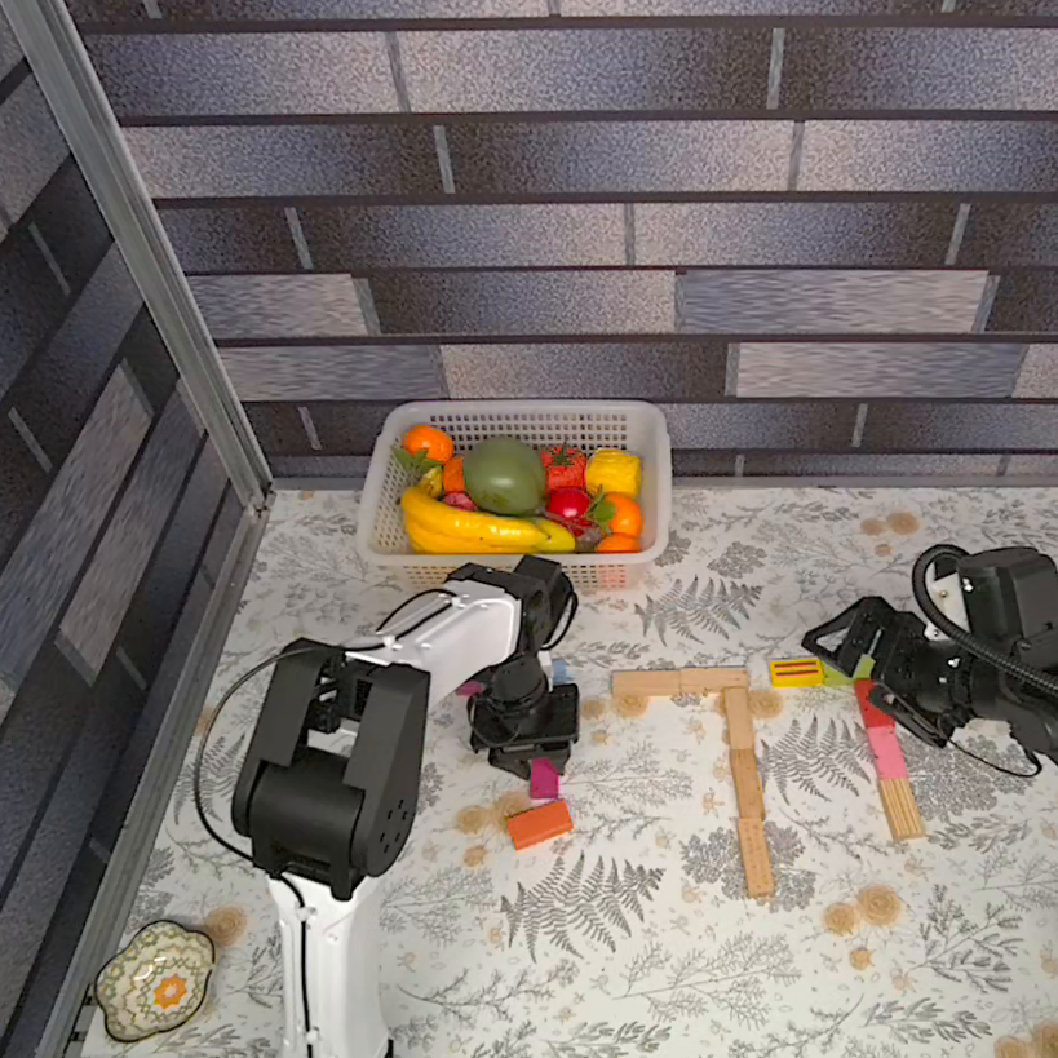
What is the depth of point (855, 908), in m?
0.885
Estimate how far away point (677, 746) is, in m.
0.997
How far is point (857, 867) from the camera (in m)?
0.912
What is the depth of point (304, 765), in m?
0.564
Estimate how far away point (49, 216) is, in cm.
85.9
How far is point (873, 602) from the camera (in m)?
0.745
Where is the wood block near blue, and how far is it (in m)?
(738, 704), 1.017 m
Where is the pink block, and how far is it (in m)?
(889, 761), 0.974 m
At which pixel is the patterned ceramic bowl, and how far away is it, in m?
(162, 975), 0.839 m
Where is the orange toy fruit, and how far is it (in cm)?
(433, 441), 115.1 cm
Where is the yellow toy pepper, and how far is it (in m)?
(619, 472), 1.160 m
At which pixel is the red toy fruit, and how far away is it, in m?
(570, 470), 1.166 m
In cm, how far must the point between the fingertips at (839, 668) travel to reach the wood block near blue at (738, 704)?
20.7
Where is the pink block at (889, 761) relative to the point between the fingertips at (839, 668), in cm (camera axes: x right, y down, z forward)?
7.9, 11.1, 14.0
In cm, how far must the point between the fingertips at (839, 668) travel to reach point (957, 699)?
14.8
